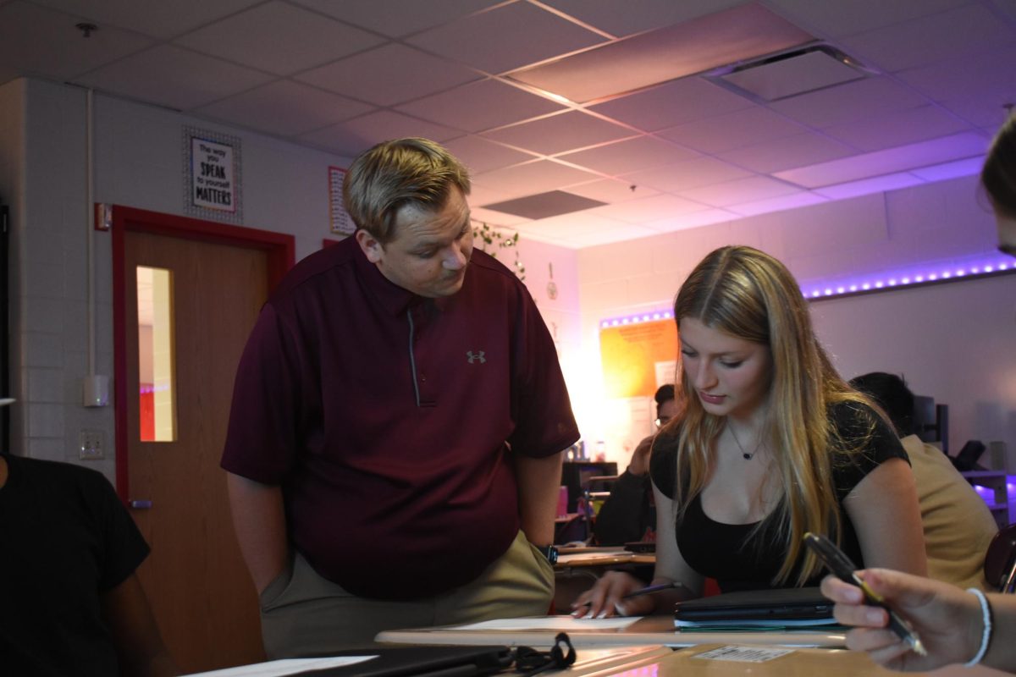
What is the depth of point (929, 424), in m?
7.066
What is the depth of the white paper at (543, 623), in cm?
176.1
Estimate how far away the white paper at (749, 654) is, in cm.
133.3
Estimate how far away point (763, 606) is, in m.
1.511
